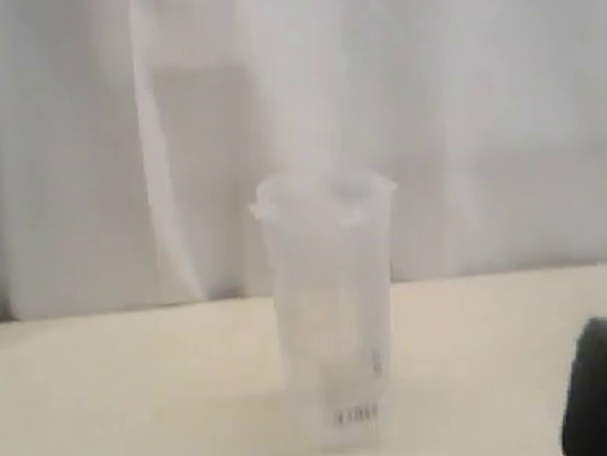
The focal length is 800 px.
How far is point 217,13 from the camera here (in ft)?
2.047

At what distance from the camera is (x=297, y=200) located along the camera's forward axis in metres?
0.515

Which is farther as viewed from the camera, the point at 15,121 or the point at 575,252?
the point at 575,252

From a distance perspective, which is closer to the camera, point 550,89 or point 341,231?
point 341,231

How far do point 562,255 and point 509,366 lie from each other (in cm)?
19.2

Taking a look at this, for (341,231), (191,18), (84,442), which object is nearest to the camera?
(341,231)

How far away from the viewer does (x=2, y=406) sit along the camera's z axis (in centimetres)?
58.9

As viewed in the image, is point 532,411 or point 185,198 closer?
point 532,411

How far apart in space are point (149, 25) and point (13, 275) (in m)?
0.254

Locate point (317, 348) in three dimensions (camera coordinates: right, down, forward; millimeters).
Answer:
(8, 72, 488)

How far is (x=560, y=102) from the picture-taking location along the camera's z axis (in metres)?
0.691

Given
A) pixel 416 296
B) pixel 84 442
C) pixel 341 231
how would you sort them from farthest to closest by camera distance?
pixel 416 296 → pixel 84 442 → pixel 341 231

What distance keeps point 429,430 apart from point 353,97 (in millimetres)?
278

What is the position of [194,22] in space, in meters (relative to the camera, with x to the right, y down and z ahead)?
(-0.086, -0.162, 0.623)

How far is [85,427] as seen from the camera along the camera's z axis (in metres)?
0.557

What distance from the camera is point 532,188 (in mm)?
718

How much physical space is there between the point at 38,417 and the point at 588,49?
1.703 ft

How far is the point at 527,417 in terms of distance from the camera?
0.536 m

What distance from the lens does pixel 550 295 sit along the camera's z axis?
69.7 cm

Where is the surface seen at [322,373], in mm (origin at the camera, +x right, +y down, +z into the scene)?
(11, 88, 493)

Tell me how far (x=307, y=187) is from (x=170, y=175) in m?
0.192

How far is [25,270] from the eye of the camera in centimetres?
69.6

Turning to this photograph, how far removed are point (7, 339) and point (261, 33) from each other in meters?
0.340
